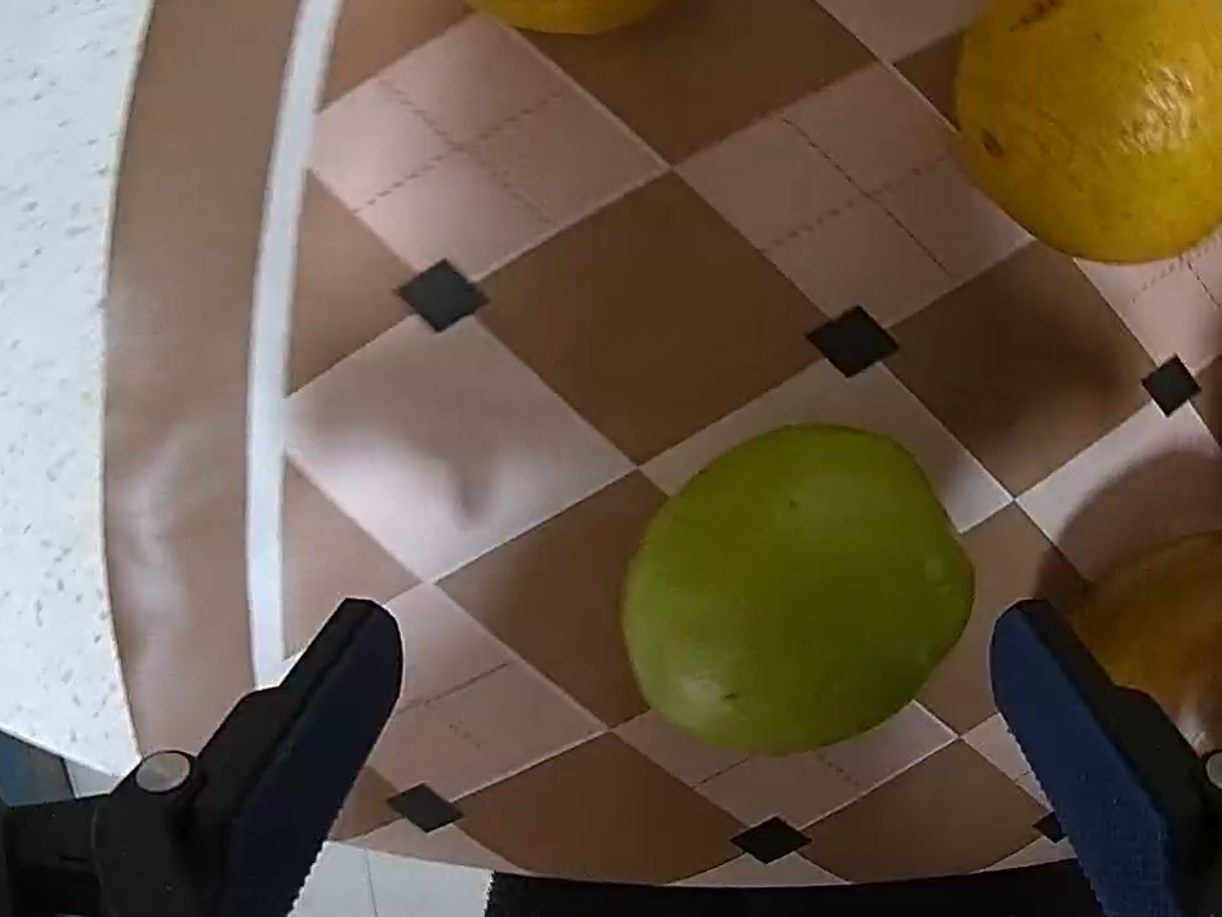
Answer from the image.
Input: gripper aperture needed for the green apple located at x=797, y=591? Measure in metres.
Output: 0.058
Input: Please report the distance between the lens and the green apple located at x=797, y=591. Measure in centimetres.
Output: 11.4
